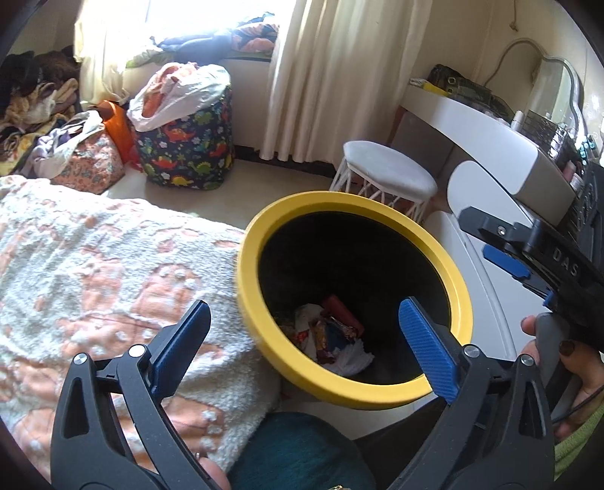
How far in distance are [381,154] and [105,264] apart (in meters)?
0.82

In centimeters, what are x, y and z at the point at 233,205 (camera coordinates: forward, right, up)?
(106.5, -32.3, 16.3)

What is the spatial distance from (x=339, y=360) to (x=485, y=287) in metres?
0.39

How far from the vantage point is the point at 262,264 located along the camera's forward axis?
229 millimetres

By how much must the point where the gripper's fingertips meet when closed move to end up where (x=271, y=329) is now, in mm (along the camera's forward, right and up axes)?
(28, -22, -30)

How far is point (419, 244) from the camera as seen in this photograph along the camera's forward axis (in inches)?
11.79

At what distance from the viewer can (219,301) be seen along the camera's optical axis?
201 millimetres

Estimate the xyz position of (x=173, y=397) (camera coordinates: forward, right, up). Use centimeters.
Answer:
(12.5, -9.6, -11.9)

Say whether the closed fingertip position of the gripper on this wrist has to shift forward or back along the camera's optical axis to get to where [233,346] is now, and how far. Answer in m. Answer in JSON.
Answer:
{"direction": "forward", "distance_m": 0.049}

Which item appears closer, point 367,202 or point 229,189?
point 367,202

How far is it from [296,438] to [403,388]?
0.10m

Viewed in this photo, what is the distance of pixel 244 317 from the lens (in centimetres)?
16.9

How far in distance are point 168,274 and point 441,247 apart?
334 mm

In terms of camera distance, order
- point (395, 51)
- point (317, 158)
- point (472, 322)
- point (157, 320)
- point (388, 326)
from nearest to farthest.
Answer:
point (157, 320), point (472, 322), point (388, 326), point (395, 51), point (317, 158)

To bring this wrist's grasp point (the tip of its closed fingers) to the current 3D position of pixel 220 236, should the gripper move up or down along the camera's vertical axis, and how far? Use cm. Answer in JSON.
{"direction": "up", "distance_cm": 3.9}

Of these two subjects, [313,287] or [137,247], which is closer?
[137,247]

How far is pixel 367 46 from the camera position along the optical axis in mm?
784

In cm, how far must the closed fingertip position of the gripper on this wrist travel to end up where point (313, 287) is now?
26.9

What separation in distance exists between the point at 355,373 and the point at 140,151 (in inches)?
48.73

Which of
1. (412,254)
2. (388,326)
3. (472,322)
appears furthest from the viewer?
(388,326)

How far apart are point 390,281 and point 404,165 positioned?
553mm

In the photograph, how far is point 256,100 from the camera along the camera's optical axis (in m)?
1.08

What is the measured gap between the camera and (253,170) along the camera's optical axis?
130.0 centimetres

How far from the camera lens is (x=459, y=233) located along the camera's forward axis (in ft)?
1.81

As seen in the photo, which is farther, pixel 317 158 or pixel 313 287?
pixel 317 158

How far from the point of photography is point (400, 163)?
28.82 inches

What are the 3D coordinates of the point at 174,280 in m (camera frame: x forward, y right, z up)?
(0.194, -0.120, -0.039)
